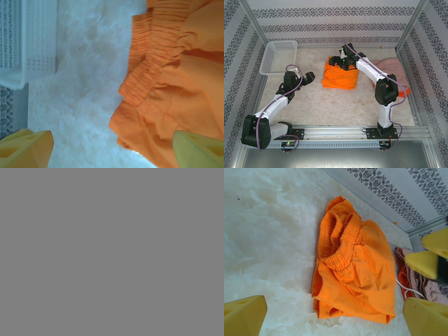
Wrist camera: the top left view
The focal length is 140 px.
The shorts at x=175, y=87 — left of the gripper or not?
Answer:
no
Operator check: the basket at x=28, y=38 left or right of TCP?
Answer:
Hmm, left.
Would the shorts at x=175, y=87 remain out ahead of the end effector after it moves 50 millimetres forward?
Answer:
yes
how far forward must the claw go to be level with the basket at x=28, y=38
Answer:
About 0.270 metres along the axis.
